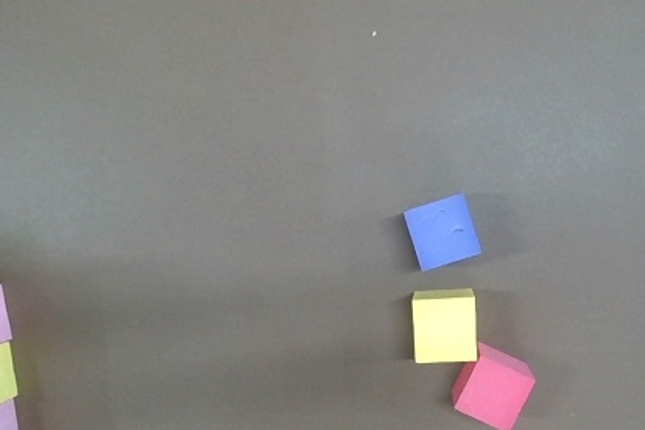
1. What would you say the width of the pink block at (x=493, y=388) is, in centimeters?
6.6 centimeters
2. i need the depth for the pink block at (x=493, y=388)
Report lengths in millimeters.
584 millimeters
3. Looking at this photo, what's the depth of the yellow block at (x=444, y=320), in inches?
22.7 inches
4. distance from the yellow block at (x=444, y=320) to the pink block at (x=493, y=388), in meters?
0.083 meters
